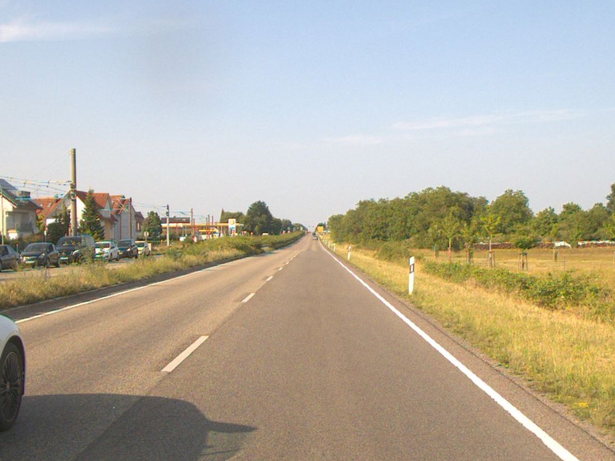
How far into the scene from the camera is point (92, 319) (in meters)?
18.6

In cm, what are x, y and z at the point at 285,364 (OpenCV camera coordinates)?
(-28, 168, 1217)

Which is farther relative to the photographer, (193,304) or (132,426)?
(193,304)

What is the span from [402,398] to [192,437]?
2.64 m

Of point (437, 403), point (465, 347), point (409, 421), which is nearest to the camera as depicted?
point (409, 421)

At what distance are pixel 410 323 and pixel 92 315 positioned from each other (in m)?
6.67

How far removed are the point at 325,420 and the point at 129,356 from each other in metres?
5.17

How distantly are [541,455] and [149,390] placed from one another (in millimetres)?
4451

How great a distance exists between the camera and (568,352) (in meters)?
13.5

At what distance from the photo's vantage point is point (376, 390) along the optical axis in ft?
32.8

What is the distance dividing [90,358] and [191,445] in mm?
5702

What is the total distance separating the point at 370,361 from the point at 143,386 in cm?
350

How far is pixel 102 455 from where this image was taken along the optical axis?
22.3ft

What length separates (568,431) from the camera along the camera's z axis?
25.7ft

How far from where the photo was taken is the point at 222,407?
8894mm

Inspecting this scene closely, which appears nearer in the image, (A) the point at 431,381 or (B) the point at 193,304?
(A) the point at 431,381

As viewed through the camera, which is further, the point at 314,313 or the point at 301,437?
the point at 314,313

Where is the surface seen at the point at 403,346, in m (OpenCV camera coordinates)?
(1.50, 1.74, 14.43)

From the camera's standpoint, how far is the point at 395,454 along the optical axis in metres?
6.90

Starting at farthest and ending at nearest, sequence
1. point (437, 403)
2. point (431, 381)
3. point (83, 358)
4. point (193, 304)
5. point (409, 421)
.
1. point (193, 304)
2. point (83, 358)
3. point (431, 381)
4. point (437, 403)
5. point (409, 421)

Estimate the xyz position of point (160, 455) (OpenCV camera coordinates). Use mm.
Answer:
(-1078, 1577, 6807)

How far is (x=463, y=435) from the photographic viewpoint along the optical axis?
25.1 feet

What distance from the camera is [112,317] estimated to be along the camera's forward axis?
19147mm
